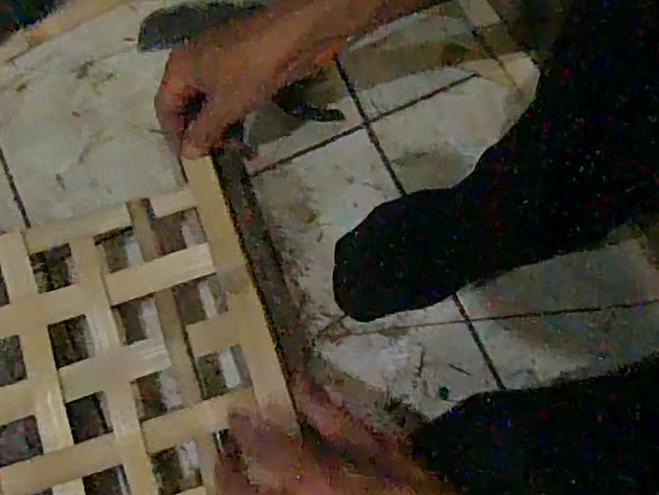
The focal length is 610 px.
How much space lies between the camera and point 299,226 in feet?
1.692

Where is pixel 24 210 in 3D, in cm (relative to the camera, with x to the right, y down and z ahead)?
(-25.6, -3.1, 51.2)

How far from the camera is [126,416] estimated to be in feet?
1.437

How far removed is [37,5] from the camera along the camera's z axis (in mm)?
535

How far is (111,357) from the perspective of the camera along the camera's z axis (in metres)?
0.444

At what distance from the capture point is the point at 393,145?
53.1 cm

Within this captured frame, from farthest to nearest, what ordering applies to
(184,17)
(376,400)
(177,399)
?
(184,17)
(376,400)
(177,399)

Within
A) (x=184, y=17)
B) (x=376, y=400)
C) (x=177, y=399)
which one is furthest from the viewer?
(x=184, y=17)

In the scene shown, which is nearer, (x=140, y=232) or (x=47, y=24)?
(x=140, y=232)

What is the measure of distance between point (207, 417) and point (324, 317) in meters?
0.123

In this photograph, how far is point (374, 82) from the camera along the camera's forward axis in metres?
0.538

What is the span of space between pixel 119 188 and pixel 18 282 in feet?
0.374

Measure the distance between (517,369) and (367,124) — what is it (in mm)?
240

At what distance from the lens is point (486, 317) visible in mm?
509

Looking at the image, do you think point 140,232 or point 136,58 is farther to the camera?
point 136,58

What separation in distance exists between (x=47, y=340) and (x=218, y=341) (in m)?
0.124

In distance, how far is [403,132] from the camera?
53.5 centimetres

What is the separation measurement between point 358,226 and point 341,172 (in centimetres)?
4.9

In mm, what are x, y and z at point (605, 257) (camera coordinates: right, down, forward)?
(217, 8, 486)

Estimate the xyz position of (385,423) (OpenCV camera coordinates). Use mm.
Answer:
(44, 138, 489)

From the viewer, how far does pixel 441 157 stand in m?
0.529

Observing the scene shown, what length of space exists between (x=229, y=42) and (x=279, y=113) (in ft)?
0.264

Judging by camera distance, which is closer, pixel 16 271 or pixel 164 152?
pixel 16 271
